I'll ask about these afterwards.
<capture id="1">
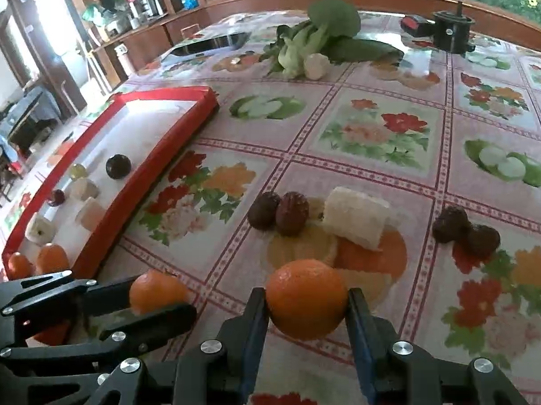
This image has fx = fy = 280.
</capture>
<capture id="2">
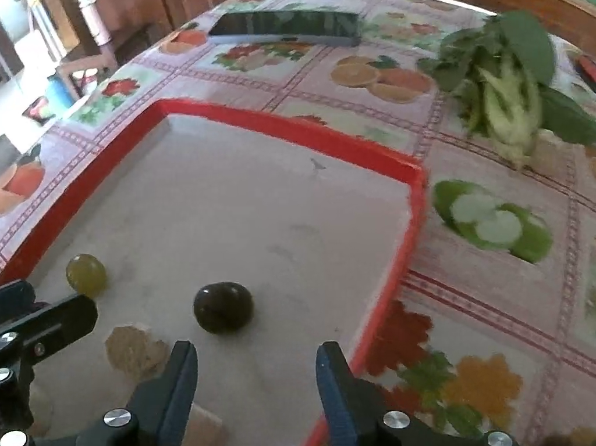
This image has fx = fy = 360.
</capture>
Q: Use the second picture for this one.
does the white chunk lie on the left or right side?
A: left
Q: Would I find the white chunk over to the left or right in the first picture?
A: right
